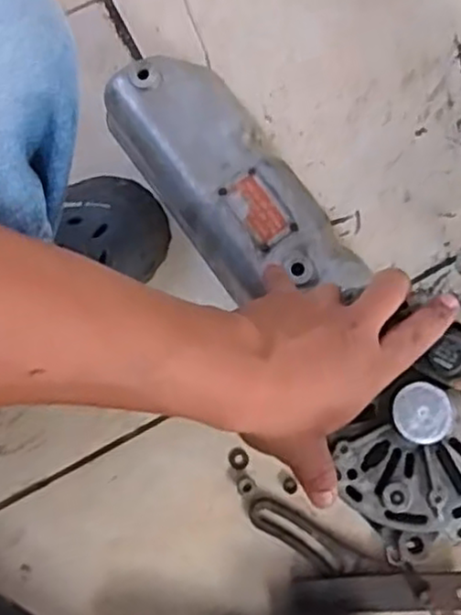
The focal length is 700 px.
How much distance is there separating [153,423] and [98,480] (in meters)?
0.068

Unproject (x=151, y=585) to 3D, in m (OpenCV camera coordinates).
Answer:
(-0.069, 0.237, 0.663)

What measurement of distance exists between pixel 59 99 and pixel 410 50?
20.26 inches

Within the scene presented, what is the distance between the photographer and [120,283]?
0.304 m

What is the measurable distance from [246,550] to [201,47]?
480 mm

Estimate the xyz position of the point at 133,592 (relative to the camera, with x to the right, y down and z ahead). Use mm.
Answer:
(-85, 242, 661)

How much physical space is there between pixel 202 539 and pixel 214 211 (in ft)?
0.956

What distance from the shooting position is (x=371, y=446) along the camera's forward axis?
1.433ft

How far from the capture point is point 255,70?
0.687 meters

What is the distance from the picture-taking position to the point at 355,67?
0.686m

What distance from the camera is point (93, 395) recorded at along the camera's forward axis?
29.0 centimetres

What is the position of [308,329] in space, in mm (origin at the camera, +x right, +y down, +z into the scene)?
(41, 10, 371)

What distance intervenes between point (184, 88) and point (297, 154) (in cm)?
13.7

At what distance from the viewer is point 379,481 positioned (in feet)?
1.432

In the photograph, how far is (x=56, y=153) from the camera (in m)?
0.302

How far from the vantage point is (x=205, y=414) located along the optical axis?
326 millimetres

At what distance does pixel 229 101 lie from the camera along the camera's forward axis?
614 millimetres
